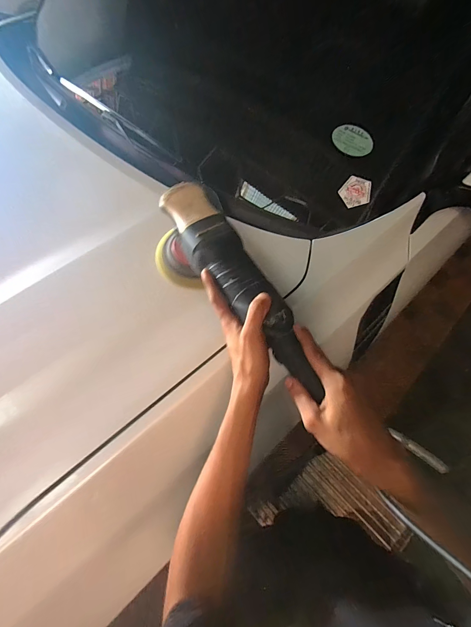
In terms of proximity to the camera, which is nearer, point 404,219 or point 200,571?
point 200,571

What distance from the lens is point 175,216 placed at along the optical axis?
45.1 cm

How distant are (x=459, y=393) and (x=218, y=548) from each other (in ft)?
5.596

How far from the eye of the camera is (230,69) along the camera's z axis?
141.4 cm

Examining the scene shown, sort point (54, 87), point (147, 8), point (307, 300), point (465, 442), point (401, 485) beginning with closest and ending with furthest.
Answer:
point (401, 485), point (307, 300), point (54, 87), point (147, 8), point (465, 442)

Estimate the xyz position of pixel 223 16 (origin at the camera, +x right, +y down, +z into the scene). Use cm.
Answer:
(-5.4, -134.7, 135.1)

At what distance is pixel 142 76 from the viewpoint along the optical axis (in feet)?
4.986

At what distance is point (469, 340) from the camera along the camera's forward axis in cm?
182.8

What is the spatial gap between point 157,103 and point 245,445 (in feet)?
5.608

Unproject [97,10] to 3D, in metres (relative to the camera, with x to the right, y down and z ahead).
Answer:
(-0.599, -1.312, 1.281)

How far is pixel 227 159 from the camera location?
161.0 centimetres

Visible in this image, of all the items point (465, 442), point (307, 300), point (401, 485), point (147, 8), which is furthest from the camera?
point (465, 442)

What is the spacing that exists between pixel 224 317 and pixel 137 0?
1.798m

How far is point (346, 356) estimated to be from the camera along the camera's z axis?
0.679m

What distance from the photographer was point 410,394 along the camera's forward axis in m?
1.725

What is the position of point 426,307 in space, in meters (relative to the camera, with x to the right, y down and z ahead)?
(1.157, -0.034, 1.803)

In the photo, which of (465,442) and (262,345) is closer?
(262,345)

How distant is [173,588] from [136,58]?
6.578 ft

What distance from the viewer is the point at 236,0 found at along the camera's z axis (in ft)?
4.163

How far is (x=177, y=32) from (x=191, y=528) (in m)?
1.940

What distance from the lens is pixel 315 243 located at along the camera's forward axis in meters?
0.583

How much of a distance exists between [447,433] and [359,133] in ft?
5.467

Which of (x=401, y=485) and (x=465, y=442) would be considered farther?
(x=465, y=442)
